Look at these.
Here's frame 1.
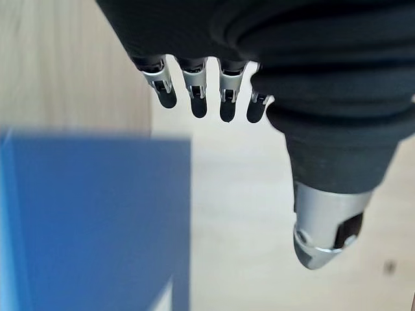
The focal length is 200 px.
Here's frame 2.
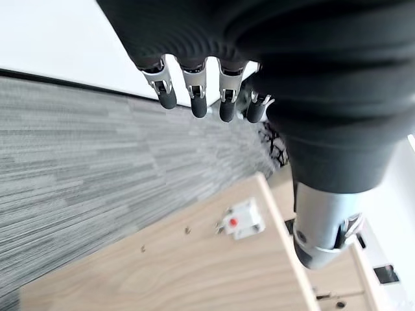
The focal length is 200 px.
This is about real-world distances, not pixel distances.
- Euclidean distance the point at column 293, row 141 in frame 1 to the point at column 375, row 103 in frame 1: 2.1cm
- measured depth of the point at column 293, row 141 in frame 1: 6.0cm
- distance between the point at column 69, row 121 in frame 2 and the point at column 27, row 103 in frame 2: 15.4cm
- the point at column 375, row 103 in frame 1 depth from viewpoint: 4.3cm
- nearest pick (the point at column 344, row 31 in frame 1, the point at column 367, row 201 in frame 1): the point at column 344, row 31 in frame 1
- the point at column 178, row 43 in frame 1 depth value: 6.8cm
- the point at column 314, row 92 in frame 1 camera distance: 4.7cm
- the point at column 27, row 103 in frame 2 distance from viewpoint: 81.5cm
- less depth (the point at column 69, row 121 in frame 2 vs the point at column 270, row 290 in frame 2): the point at column 270, row 290 in frame 2
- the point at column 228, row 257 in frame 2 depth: 23.7cm
